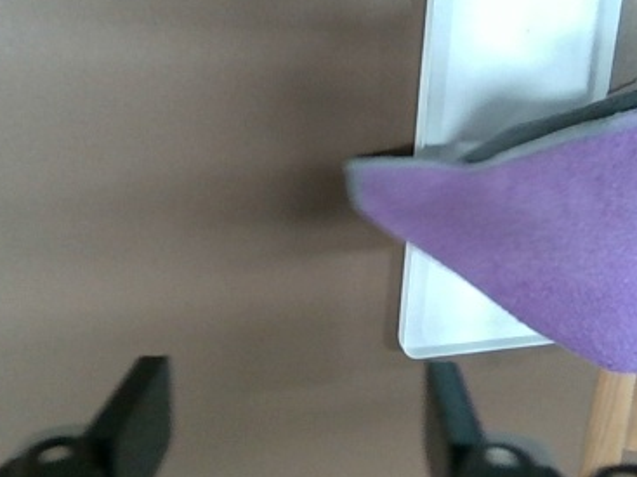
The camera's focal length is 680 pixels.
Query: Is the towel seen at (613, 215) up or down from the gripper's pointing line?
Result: In the gripper's frame, the vertical direction toward the towel seen at (613, 215) is up.
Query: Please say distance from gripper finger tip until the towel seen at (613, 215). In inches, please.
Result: The separation between the fingertips and the towel seen at (613, 215) measures 5.1 inches.
